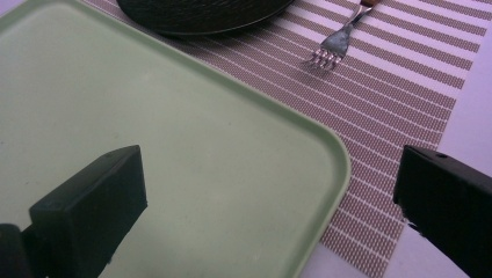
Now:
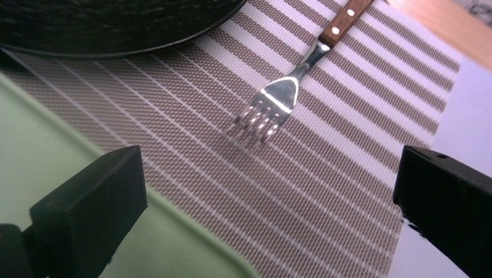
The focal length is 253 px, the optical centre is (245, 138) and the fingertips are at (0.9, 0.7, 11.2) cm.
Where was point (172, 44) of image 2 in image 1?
[257, 21]
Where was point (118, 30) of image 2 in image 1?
[223, 17]
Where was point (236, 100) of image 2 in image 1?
[306, 50]
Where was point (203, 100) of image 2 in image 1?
[284, 53]
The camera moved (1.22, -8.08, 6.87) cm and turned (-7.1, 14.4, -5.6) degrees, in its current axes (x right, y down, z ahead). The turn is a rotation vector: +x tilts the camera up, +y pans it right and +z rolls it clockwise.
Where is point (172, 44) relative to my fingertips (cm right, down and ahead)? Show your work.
In image 1: (257, 21)
Lens distortion: small
Without the rotation = (257, 21) rotated by (7.1, -14.4, 5.6) degrees = (205, -23)
Disparity in y = -23 - 44 = -67 px
Pixels from centre = -23 - 138 = -161 px
Depth = (focal length × move down - pixels from centre × move ahead) / disparity = (253 × (-8.08) - (-161) × 6.87) / (-67) = (-2044.24 - (-1106.07)) / (-67) = -938.17 / (-67) = 14.0 cm
Right of the camera = (x - centre x) × depth / focal length = (172 - 245) × 14.0 / 253 = -4.0 cm
Down from the camera = (y - centre y) × depth / focal length = (44 - 138) × 14.0 / 253 = -5.2 cm
From the fingertips = (right, down, depth) - fingertips = (-4.0, -5.2, 14.0) - (0.9, 0.7, 11.2) = (-4.9, -5.9, 2.8) cm
If I closed now, would that point be between the fingertips? no
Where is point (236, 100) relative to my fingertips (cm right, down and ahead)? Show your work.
In image 1: (306, 50)
Lens distortion: small
Without the rotation = (306, 50) rotated by (7.1, -14.4, 5.6) degrees = (253, 20)
Disparity in y = 20 - 100 = -80 px
Pixels from centre = 20 - 138 = -118 px
Depth = (focal length × move down - pixels from centre × move ahead) / disparity = (253 × (-8.08) - (-118) × 6.87) / (-80) = (-2044.24 - (-810.66)) / (-80) = -1233.58 / (-80) = 15.4 cm
Right of the camera = (x - centre x) × depth / focal length = (236 - 245) × 15.4 / 253 = -0.5 cm
Down from the camera = (y - centre y) × depth / focal length = (100 - 138) × 15.4 / 253 = -2.3 cm
From the fingertips = (right, down, depth) - fingertips = (-0.5, -2.3, 15.4) - (0.9, 0.7, 11.2) = (-1.4, -3.0, 4.2) cm
If I closed now, would that point be between the fingertips? no
